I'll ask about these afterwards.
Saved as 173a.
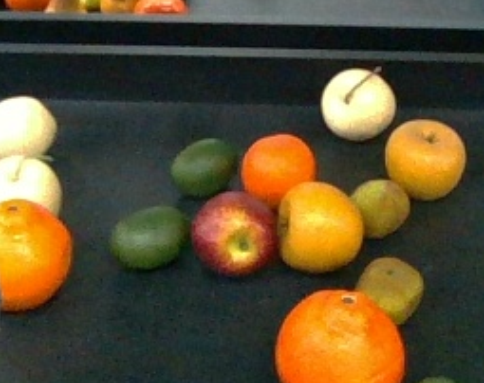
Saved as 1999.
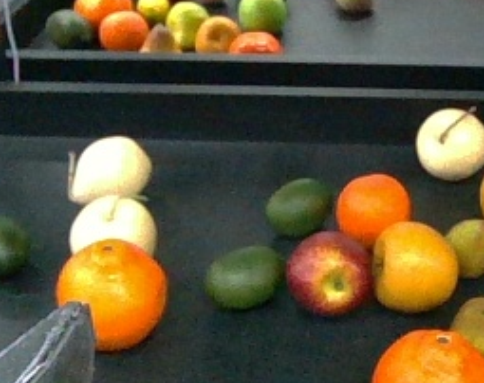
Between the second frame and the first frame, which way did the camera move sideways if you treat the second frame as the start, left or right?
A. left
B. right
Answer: B
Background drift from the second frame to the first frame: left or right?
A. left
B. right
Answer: A
